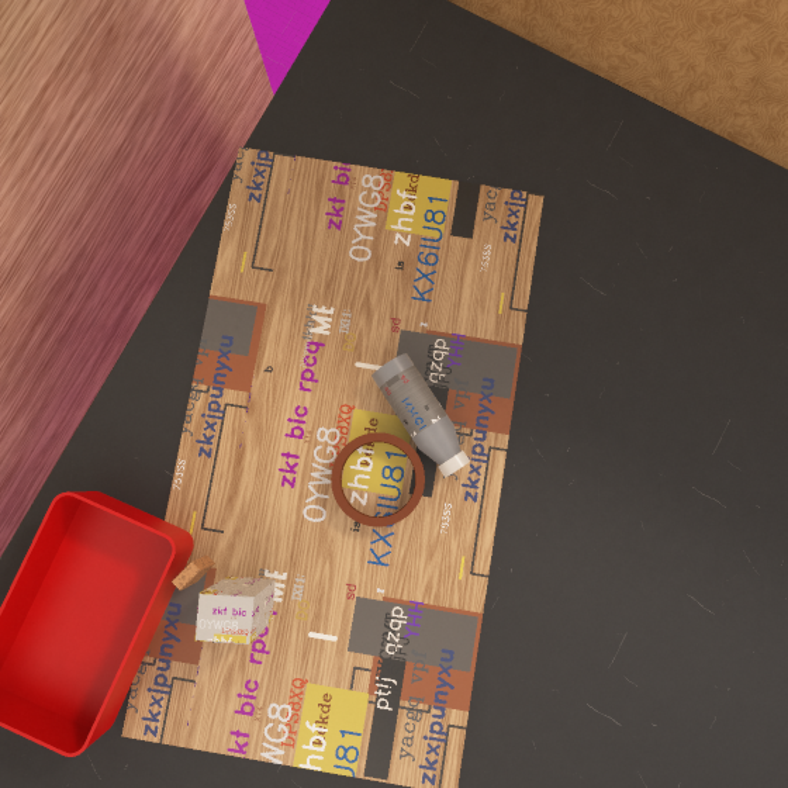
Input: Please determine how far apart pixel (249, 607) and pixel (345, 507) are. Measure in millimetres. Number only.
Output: 141
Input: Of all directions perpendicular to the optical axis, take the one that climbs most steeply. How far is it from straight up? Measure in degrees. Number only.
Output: 83
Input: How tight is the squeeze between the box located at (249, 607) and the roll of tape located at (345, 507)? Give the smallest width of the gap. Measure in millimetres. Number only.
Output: 98
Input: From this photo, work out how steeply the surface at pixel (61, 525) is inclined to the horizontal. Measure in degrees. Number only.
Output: 89
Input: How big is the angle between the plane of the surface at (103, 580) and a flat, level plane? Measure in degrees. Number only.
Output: 0
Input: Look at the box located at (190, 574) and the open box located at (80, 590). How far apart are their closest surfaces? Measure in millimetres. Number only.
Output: 6
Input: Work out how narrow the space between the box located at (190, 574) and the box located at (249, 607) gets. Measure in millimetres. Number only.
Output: 18
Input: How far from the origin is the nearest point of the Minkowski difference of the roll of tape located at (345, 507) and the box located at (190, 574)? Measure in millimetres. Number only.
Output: 139
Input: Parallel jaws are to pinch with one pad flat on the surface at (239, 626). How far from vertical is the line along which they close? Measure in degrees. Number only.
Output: 0
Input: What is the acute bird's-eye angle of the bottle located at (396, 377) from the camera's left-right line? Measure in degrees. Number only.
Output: 57
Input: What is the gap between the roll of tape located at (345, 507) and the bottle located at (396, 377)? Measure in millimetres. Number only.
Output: 4
